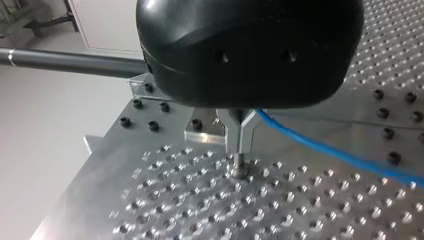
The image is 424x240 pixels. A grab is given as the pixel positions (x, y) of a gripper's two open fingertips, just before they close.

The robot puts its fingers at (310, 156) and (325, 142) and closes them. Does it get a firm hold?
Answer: Yes

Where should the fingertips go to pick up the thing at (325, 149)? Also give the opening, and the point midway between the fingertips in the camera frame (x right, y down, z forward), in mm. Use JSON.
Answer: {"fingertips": [[315, 164], [330, 140]], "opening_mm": 34, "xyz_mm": [93, 21, 260]}

